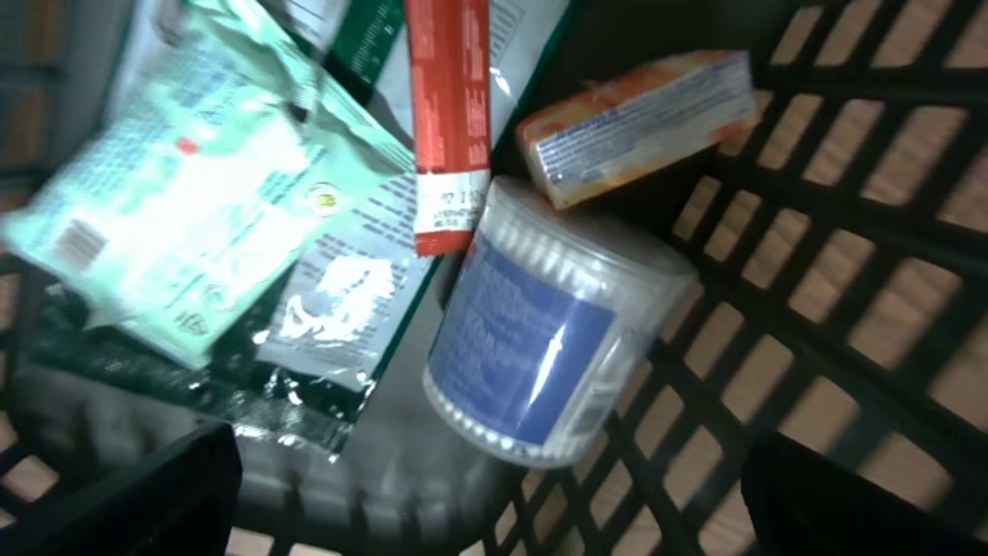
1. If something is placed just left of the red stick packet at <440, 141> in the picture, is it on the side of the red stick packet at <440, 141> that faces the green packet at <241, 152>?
Yes.
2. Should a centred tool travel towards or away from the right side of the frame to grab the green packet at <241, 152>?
Away from.
